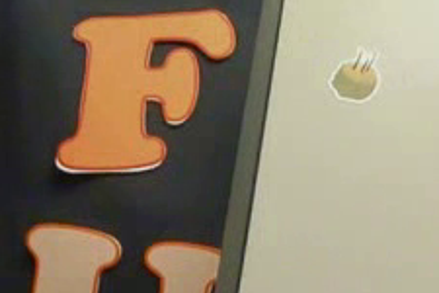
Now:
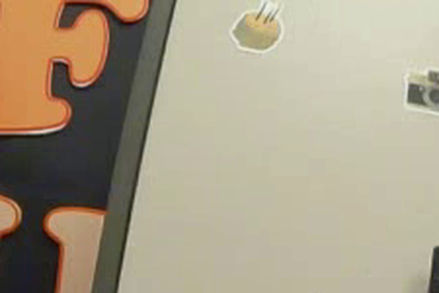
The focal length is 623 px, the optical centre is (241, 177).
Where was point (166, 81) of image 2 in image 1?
[271, 128]
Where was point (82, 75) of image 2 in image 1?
[176, 112]
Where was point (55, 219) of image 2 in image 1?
[155, 254]
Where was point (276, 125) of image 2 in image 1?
[377, 170]
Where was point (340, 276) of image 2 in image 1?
out of view
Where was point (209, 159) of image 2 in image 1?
[316, 204]
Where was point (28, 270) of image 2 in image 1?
out of view
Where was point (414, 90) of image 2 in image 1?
out of view
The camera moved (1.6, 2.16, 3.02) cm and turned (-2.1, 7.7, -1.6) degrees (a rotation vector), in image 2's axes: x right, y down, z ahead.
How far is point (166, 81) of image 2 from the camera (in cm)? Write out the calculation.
Same point in image 1: (271, 128)
Lens distortion: too large to triangulate
Depth by eye ~ 47.3 cm
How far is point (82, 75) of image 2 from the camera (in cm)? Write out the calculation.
Same point in image 1: (176, 112)
Lens distortion: too large to triangulate
Depth by eye ~ 97.2 cm
